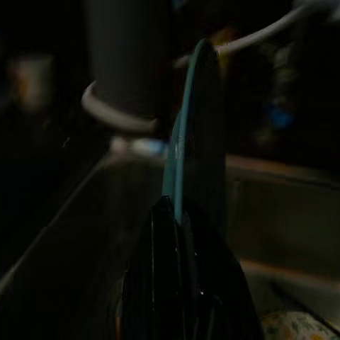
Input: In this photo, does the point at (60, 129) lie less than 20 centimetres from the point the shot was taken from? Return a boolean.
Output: false
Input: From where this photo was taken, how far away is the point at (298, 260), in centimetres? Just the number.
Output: 50.7
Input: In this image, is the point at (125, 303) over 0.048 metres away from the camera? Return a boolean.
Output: true
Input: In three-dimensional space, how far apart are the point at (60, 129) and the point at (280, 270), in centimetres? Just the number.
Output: 44.9
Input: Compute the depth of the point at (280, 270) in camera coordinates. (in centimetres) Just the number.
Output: 52.0
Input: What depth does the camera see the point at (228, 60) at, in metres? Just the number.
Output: 0.443
